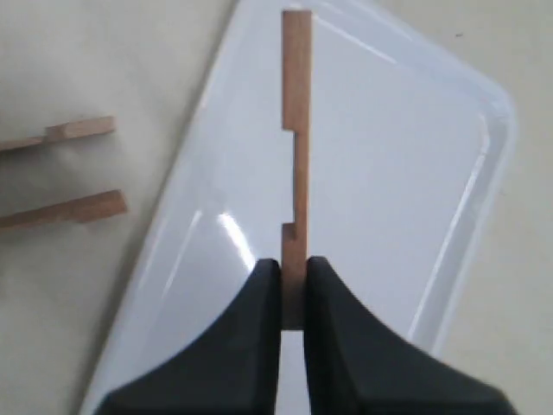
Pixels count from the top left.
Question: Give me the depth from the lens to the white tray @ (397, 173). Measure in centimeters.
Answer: 25.1 cm

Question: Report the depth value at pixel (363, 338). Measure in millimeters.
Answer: 75 mm

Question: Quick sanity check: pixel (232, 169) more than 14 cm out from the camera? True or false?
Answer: True

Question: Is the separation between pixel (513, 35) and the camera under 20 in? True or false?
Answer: True

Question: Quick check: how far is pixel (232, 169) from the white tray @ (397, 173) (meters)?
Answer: 0.102 m

